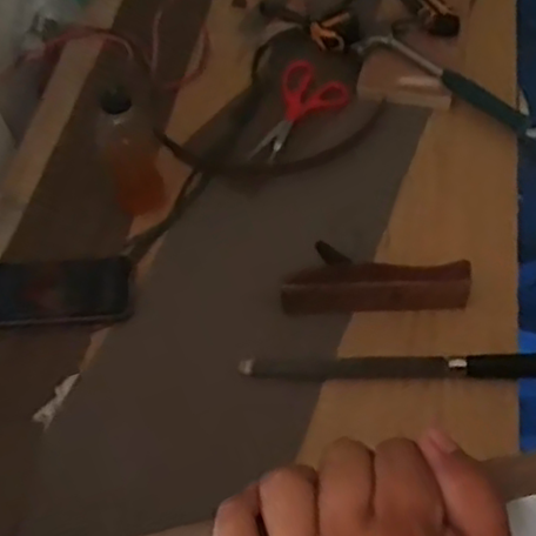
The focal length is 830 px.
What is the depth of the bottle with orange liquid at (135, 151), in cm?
88.9
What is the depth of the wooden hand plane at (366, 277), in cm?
86.4
